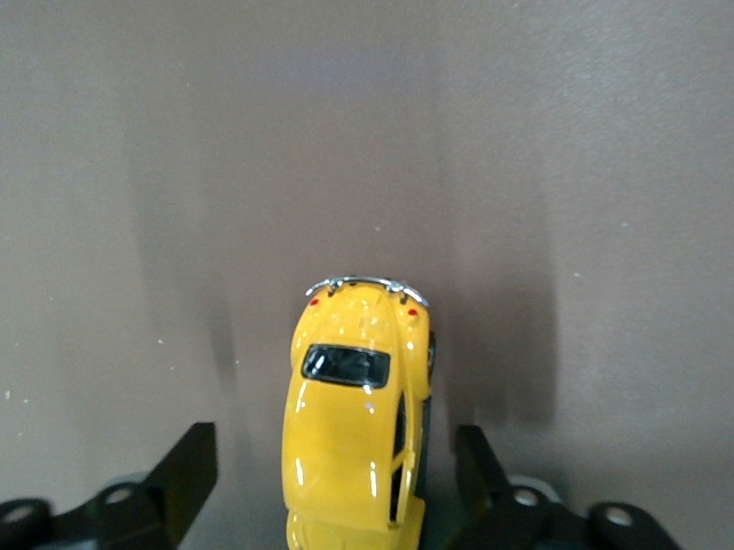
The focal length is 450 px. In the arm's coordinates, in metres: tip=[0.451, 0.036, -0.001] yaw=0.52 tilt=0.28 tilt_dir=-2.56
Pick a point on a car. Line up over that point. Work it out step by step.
Car: pixel (358, 424)
Where the gripper would land: (340, 438)
Gap right in the picture ≈ 0.017 m
Gap up in the picture ≈ 0.022 m
Picture right, in the arm's axes = (cos(yaw), sin(yaw)) = (cos(0.52), sin(0.52)) = (0.868, 0.497)
Picture up, in the arm's axes = (-sin(yaw), cos(yaw)) = (-0.497, 0.868)
Move = gap right · picture right + gap up · picture up = 0.017 · (0.868, 0.497) + 0.022 · (-0.497, 0.868) = (0.004, 0.028) m
Goal = tip + move = (0.451, 0.036) + (0.004, 0.028) = (0.455, 0.064) m
Distance to move = √(0.004² + 0.028²) = 0.028 m
Lined up to begin with (within 0.02 m)? 0.028 ≥ 0.02, so no
